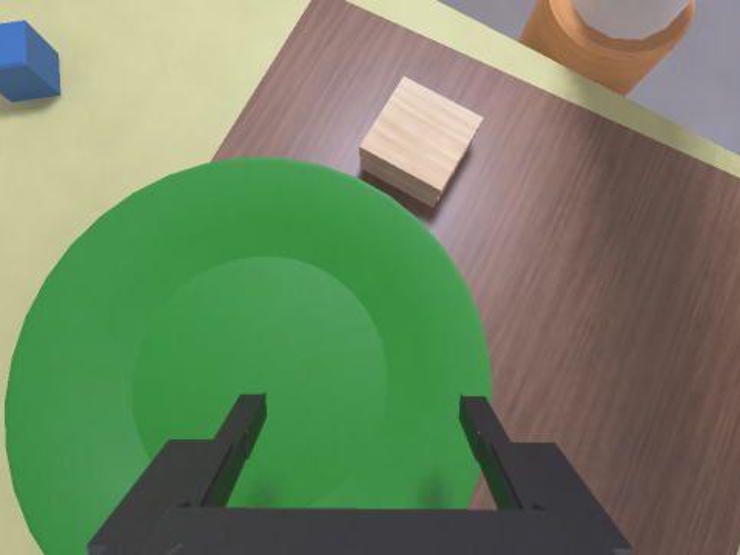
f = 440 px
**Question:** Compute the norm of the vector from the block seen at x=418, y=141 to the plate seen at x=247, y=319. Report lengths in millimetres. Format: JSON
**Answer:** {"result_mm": 136}

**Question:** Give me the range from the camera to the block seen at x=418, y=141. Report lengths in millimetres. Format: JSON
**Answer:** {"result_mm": 238}

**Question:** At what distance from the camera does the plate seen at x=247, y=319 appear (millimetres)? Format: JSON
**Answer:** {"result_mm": 241}

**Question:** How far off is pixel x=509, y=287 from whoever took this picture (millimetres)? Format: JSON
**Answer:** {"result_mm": 251}

